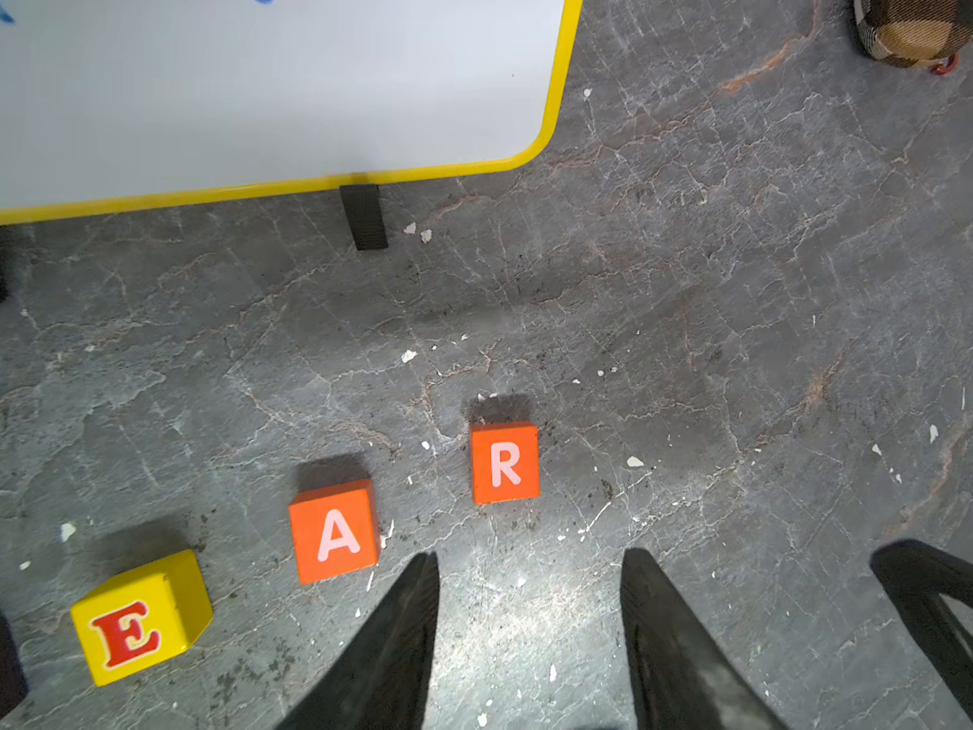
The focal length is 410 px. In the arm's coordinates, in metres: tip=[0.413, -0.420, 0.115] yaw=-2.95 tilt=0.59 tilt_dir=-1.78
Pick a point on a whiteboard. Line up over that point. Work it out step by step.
Whiteboard: pixel (112, 100)
Spot straight below the gripper: (482, 487)
Error right in the picture ≈ -0.113 m
Error up in the picture ≈ 0.118 m
Picture right, in the arm's axes = (cos(yaw), sin(yaw)) = (cos(-2.95), sin(-2.95)) = (-0.982, -0.190)
Picture up, in the arm's axes = (-sin(yaw), cos(yaw)) = (0.190, -0.982)
Move = error right × picture right + error up × picture up = -0.113 × (-0.982, -0.190) + 0.118 × (0.190, -0.982) = (0.133, -0.094) m
Goal = tip + move = (0.413, -0.420) + (0.133, -0.094) = (0.546, -0.514) m
Distance to move = √(0.133² + (-0.094)²) = 0.163 m
Lined up to begin with (within 0.02 m)? 0.163 ≥ 0.02, so no
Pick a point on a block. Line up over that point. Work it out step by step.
Block: pixel (144, 617)
Spot straight below the gripper: (482, 487)
Error right in the picture ≈ -0.119 m
Error up in the picture ≈ -0.034 m
Picture right, in the arm's axes = (cos(yaw), sin(yaw)) = (cos(-2.95), sin(-2.95)) = (-0.982, -0.190)
Picture up, in the arm's axes = (-sin(yaw), cos(yaw)) = (0.190, -0.982)
Move = error right × picture right + error up × picture up = -0.119 × (-0.982, -0.190) + (-0.034) × (0.190, -0.982) = (0.110, 0.056) m
Goal = tip + move = (0.413, -0.420) + (0.110, 0.056) = (0.523, -0.364) m
Distance to move = √(0.110² + 0.056²) = 0.123 m
Lined up to begin with (within 0.02 m)? 0.123 ≥ 0.02, so no
